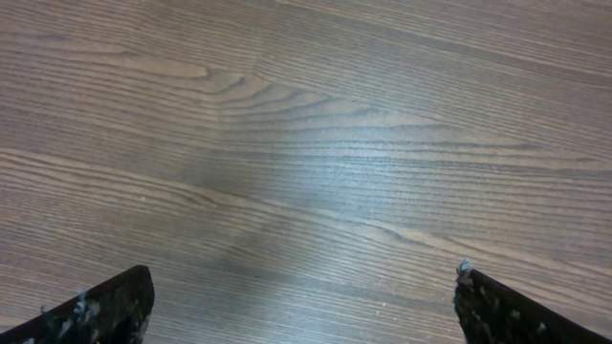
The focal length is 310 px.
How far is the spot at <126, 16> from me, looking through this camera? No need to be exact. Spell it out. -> three hundred twenty millimetres
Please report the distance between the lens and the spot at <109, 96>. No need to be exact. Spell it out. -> three hundred fifteen millimetres
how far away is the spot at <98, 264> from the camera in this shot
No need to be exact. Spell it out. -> three hundred eight millimetres
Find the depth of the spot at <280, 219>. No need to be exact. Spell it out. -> three hundred twenty-three millimetres
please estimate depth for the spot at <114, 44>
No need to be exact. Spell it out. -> three hundred seventeen millimetres
